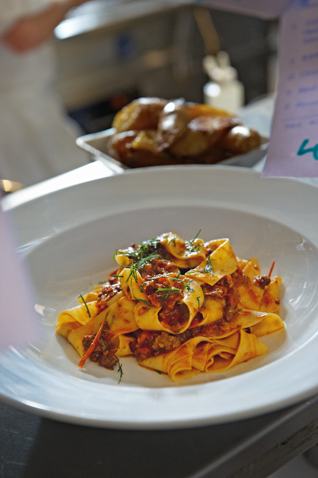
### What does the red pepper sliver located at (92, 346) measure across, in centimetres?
0.4 cm

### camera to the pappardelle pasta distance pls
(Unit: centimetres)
47.9 cm

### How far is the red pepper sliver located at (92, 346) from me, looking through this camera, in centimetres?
46.9 cm

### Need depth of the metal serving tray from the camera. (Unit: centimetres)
68.3 cm

